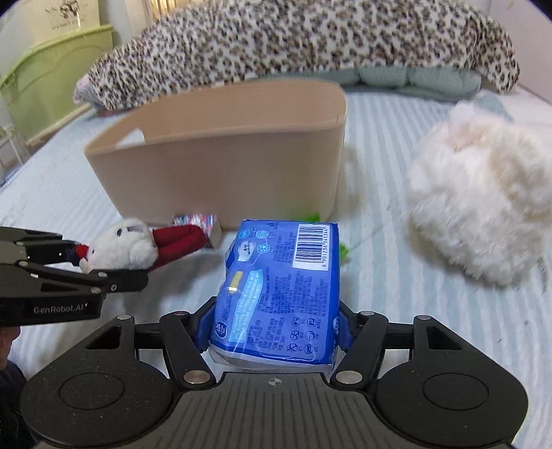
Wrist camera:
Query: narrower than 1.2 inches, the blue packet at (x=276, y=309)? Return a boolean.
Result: False
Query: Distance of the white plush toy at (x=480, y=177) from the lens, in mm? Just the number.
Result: 156
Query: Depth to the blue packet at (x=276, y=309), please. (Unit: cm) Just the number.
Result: 11.2
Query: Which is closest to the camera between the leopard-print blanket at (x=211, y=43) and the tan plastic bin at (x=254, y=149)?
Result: tan plastic bin
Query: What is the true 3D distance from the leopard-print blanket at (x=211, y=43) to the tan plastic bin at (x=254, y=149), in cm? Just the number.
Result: 59.7
